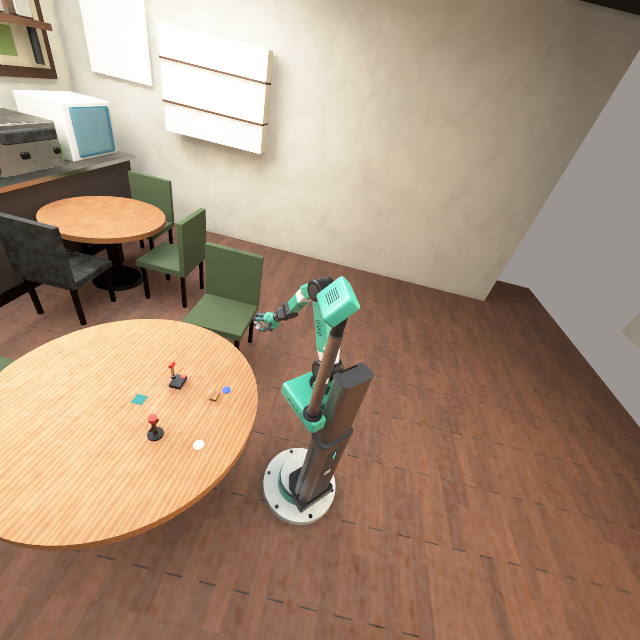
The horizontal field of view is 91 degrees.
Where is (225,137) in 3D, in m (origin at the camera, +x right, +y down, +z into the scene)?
(-1.152, -2.224, 3.823)

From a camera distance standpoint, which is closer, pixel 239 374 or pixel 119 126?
pixel 239 374

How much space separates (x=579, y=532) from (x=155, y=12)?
620.9 cm

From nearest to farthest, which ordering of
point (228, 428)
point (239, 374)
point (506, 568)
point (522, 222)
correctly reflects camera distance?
point (228, 428) → point (239, 374) → point (506, 568) → point (522, 222)

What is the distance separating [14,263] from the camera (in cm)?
249.3

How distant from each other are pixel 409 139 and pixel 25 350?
14.363 ft

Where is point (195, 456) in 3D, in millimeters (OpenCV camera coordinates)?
(-548, 601, 1381)

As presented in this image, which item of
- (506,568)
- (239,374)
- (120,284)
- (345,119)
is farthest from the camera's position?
(345,119)

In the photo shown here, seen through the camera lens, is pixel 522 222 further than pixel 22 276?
Yes

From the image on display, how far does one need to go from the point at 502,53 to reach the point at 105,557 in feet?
17.11

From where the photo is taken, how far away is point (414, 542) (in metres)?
1.97

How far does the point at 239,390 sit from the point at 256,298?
48.07 inches

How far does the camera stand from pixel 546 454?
272.4 centimetres

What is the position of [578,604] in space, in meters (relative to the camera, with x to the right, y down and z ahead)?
(1.547, 1.702, 1.877)

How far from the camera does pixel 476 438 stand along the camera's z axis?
106.68 inches

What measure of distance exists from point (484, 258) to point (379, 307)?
69.40 inches

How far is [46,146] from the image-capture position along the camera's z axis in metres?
2.95

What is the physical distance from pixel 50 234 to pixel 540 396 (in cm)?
464.7

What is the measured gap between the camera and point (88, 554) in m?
1.61

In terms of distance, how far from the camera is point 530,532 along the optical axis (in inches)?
85.06

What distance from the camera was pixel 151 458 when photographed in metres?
1.34

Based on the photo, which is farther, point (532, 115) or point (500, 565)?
point (532, 115)

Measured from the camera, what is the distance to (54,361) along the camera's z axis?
161.8 centimetres
